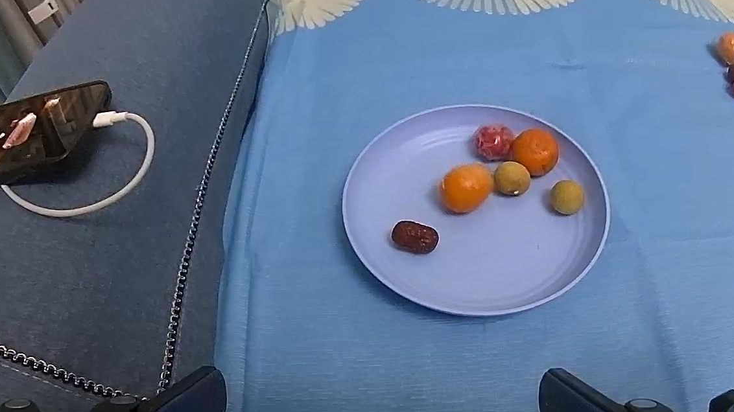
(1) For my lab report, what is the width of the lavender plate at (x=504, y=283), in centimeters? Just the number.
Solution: 19.8
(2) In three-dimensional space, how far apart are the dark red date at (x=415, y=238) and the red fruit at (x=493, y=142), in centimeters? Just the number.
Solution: 10.7
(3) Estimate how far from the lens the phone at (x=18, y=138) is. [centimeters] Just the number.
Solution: 23.9
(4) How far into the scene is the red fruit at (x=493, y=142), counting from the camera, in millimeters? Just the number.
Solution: 373
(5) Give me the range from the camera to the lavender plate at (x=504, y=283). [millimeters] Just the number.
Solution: 329
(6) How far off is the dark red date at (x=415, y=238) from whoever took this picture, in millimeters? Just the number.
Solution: 340
